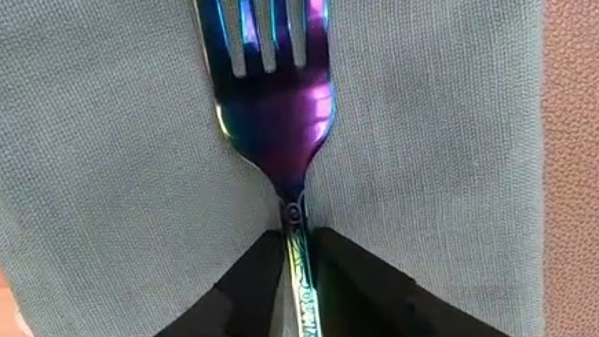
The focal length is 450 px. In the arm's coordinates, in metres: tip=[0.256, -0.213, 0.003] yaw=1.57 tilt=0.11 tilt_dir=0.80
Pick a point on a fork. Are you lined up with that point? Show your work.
Fork: pixel (276, 70)
Where the gripper would land: (297, 241)
Error right in the image ≈ -0.006 m
Error up in the image ≈ 0.043 m
Image right, in the arm's axes = (cos(yaw), sin(yaw)) = (cos(1.57), sin(1.57)) = (0.001, 1.000)
Image up, in the arm's axes = (-sin(yaw), cos(yaw)) = (-1.000, 0.001)
Move = error right · image right + error up · image up = -0.006 · (0.001, 1.000) + 0.043 · (-1.000, 0.001) = (-0.043, -0.006) m
Target = tip + move = (0.256, -0.213) + (-0.043, -0.006) = (0.213, -0.219) m
Length of the move = √((-0.043)² + (-0.006)²) = 0.043 m
Lined up (within 0.02 m)? 0.043 ≥ 0.02, so no
